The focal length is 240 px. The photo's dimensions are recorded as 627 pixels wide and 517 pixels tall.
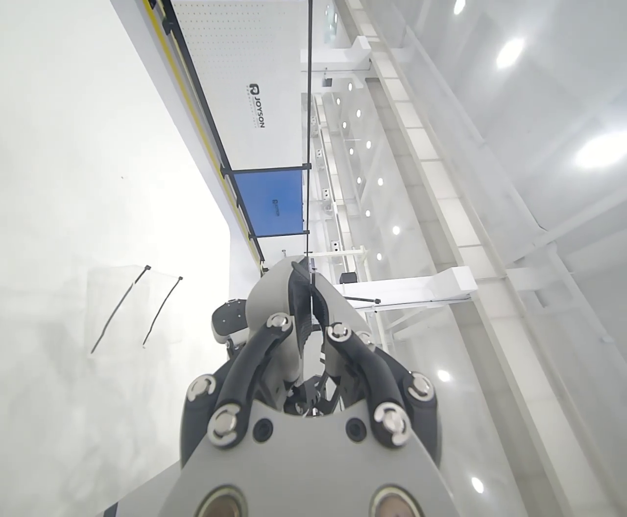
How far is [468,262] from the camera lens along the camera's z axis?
117.15 inches

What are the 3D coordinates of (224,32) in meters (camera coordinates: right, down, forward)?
(-0.647, -1.813, 1.615)

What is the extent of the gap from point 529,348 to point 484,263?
112.7 centimetres

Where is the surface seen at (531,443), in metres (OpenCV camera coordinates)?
(2.461, 1.894, 2.332)

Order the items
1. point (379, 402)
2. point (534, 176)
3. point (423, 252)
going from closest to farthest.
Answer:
point (379, 402), point (534, 176), point (423, 252)

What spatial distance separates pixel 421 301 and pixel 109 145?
3.54 m

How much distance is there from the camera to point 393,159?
14.933ft

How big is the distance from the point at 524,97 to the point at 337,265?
3.94 metres

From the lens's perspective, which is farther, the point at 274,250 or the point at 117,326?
the point at 274,250

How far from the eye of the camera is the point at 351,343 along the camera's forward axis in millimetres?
85

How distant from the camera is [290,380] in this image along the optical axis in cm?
10.2

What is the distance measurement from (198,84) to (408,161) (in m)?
3.77

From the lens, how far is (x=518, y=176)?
2.56 m

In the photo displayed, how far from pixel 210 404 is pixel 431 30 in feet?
17.96

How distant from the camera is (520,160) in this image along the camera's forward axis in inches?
98.76

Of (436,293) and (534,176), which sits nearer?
(534,176)

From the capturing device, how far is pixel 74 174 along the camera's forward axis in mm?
219

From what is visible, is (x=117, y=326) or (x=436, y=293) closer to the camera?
(x=117, y=326)

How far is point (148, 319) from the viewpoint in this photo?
0.31 metres

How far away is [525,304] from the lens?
2590 mm

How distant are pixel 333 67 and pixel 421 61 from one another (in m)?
1.83

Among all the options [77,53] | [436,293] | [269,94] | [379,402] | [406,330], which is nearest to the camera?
[379,402]

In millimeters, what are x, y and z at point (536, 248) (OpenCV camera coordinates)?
(2594, -290, 2480)
